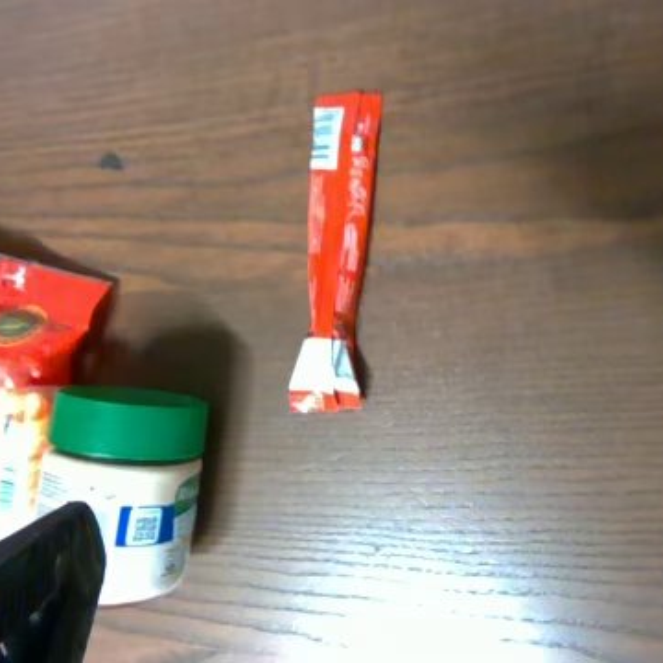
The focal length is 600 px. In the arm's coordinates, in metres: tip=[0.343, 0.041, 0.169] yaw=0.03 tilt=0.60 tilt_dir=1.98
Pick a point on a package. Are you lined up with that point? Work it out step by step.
Package: at (0, 310)
Going straight down, the gripper lands at: (489, 458)
Error right in the image: about -0.247 m
Error up in the image: about 0.069 m
Image right, in the arm's axes = (cos(yaw), sin(yaw)) = (cos(0.03), sin(0.03)) = (1.000, 0.030)
Image up, in the arm's axes = (-sin(yaw), cos(yaw)) = (-0.030, 1.000)
Move = error right * image right + error up * image up = -0.247 * (1.000, 0.030) + 0.069 * (-0.030, 1.000) = (-0.249, 0.062) m
Goal = tip + move = (0.343, 0.041) + (-0.249, 0.062) = (0.094, 0.103) m
Length of the move = sqrt((-0.249)^2 + 0.062^2) = 0.257 m
Lined up (within 0.02 m)? 0.257 >= 0.02, so no
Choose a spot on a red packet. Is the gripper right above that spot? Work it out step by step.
Red packet: at (325, 383)
Going straight down, the gripper lands at: (489, 458)
Error right in the image: about -0.072 m
Error up in the image: about 0.032 m
Image right, in the arm's axes = (cos(yaw), sin(yaw)) = (cos(0.03), sin(0.03)) = (1.000, 0.030)
Image up, in the arm's axes = (-sin(yaw), cos(yaw)) = (-0.030, 1.000)
Move = error right * image right + error up * image up = -0.072 * (1.000, 0.030) + 0.032 * (-0.030, 1.000) = (-0.073, 0.030) m
Goal = tip + move = (0.343, 0.041) + (-0.073, 0.030) = (0.270, 0.071) m
Length of the move = sqrt((-0.073)^2 + 0.030^2) = 0.079 m
Lined up (within 0.02 m)? 0.079 >= 0.02, so no
